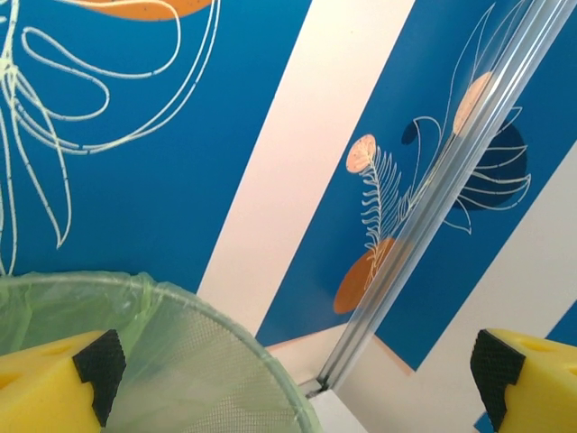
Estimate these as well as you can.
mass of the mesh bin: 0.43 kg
- Which is at a greater distance from the camera, the surface at [271, 26] or the surface at [319, 307]?
- That would be the surface at [319, 307].
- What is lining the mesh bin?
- A thin green plastic bag is in the mesh bin.
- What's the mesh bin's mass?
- The mesh bin's mass is 0.43 kg.
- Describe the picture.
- Between two yellow gripper fingers with dark pads, a round mesh bin with a green liner sits near a blue and white wall decorated with plant-like line drawings and a clear vertical strip.
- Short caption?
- Mesh bin by a patterned wall
- the corner post @ [433, 216] or the surface at [540, 146] nearer to camera
- The closer one is the surface at [540, 146].
